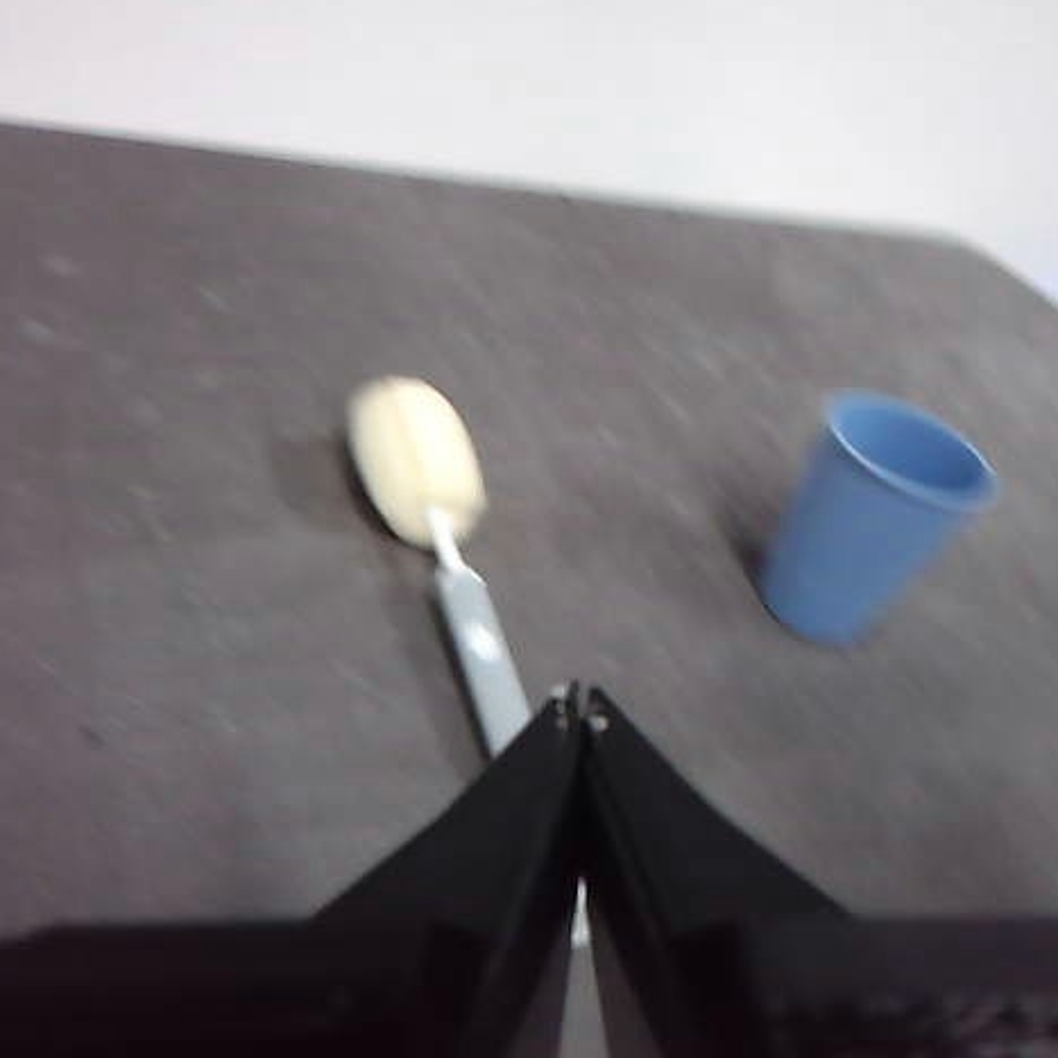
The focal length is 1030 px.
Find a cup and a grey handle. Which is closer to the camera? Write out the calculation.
Cup: pixel (891, 485), depth ~ 45.1 cm
Grey handle: pixel (499, 696), depth ~ 39.8 cm
Compare the depths: 39.8 < 45.1
Answer: grey handle
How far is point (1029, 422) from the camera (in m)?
0.82
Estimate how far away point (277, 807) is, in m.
0.35
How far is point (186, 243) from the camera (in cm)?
62.0
